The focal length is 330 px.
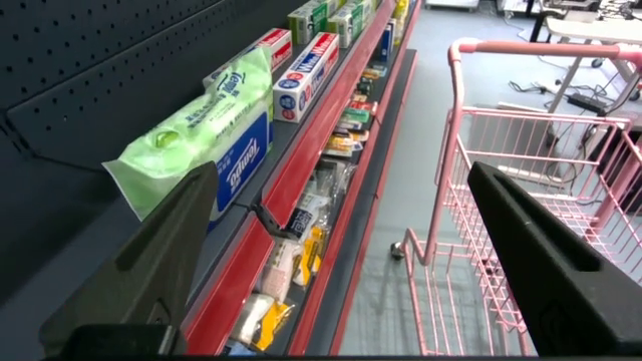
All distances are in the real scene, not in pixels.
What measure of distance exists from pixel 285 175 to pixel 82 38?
355 millimetres

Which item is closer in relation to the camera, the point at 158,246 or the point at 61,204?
the point at 158,246

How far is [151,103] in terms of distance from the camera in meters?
0.501

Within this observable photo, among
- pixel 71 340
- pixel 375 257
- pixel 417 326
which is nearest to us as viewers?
pixel 71 340

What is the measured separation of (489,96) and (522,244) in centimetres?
246.2

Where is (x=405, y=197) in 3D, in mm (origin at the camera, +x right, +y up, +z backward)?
(399, -46, -1564)

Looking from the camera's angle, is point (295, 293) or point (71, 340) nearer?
point (71, 340)

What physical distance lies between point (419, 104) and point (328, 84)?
5.699ft

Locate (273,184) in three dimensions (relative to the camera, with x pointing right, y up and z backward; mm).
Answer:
(-49, 3, -349)

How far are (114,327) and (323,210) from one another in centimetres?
73.4

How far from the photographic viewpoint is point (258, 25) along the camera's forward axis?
77.2 cm

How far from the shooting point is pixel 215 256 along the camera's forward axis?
0.936 feet

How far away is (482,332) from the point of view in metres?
1.142

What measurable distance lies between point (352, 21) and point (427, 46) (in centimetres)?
238.3

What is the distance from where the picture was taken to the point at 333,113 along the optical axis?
0.495 meters

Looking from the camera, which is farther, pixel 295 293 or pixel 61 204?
pixel 295 293

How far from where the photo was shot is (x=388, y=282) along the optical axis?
4.182ft

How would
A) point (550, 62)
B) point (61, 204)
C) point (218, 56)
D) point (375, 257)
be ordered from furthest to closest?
point (550, 62), point (375, 257), point (218, 56), point (61, 204)

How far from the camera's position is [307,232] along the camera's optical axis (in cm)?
72.0

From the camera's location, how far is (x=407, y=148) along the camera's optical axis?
179.1 cm

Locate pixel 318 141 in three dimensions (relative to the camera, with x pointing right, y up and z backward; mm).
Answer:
(-3, 60, -441)

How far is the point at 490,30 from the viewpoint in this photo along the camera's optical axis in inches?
119.80

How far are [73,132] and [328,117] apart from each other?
13.69 inches
